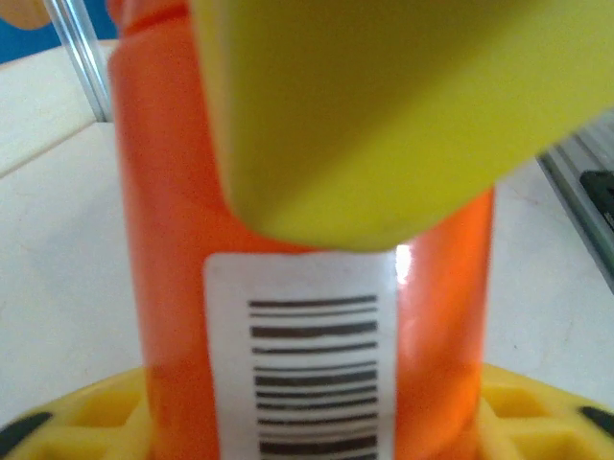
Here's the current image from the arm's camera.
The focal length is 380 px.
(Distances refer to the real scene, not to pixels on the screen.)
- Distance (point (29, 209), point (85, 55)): 35.2 cm
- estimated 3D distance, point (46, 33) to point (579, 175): 79.1 cm
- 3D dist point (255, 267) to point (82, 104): 78.1 cm
